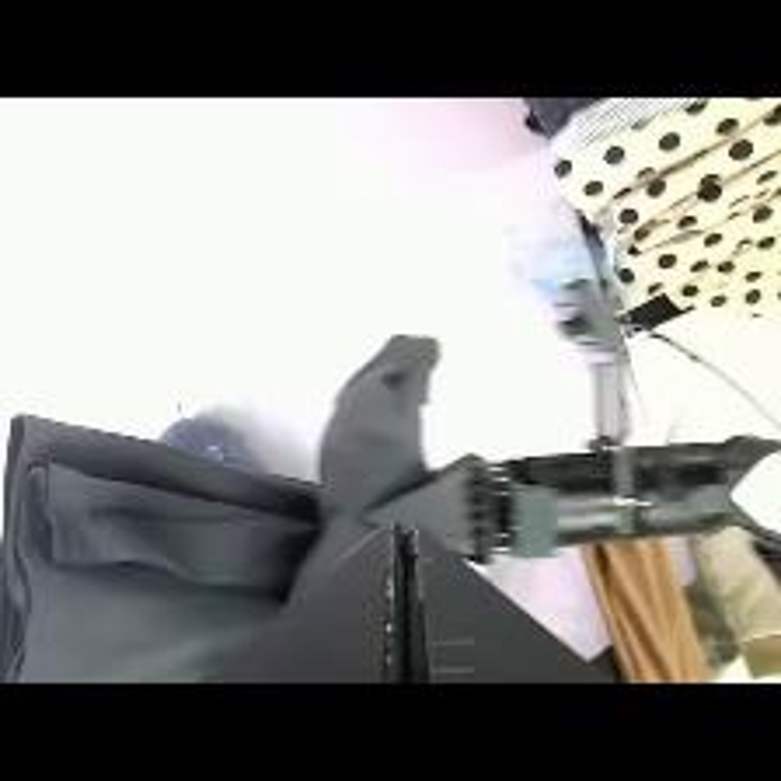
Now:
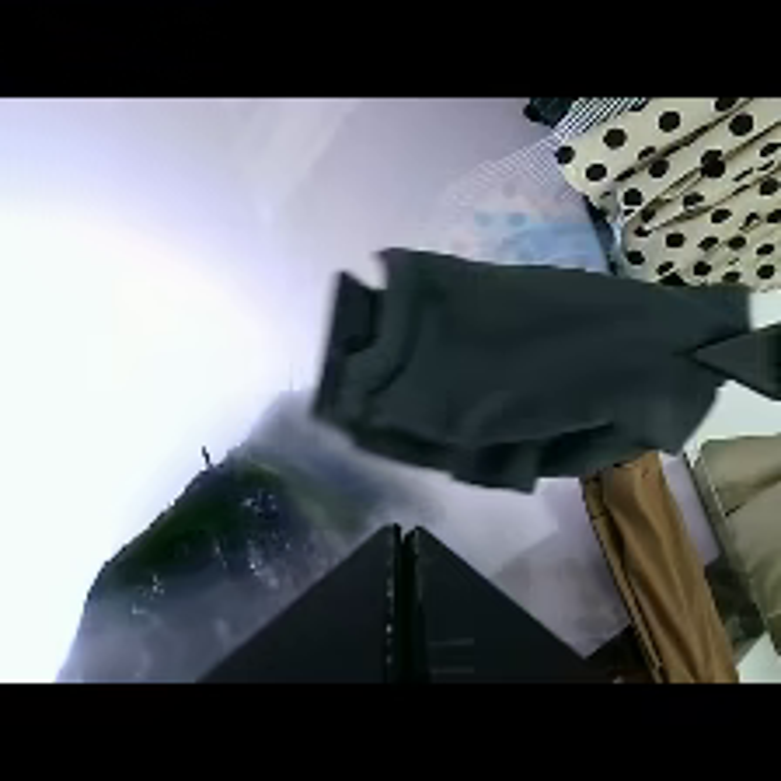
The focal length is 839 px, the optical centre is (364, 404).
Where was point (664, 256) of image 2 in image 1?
[654, 276]
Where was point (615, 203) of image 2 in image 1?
[610, 221]
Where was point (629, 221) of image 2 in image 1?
[622, 240]
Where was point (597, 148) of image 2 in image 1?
[597, 165]
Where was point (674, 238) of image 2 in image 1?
[666, 259]
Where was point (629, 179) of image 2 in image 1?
[626, 198]
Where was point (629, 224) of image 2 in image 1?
[622, 243]
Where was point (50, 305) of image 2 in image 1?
[47, 299]
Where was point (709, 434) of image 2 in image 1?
hidden
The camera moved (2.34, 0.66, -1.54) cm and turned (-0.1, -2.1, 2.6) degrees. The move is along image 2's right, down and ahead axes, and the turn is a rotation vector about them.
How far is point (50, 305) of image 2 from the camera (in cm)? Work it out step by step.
Same point in image 1: (47, 299)
Lens distortion: small
With the camera's turn undone = (47, 299) rotated by (0.1, 2.1, -2.6) degrees = (77, 313)
Disparity in x = 77 - 50 = 27 px
Pixels from centre = 77 - 364 = -287 px
Depth = (focal length · move right - pixels from centre · move ahead) / disparity = (839 · 2.34 - (-287) · (-1.54)) / 27 = (1963.26 - 441.98) / 27 = 1521.28 / 27 = 56.3 cm
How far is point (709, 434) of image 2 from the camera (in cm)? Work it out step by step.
Same point in image 1: hidden, so can't triangulate
Estimated depth ≈ 126.1 cm
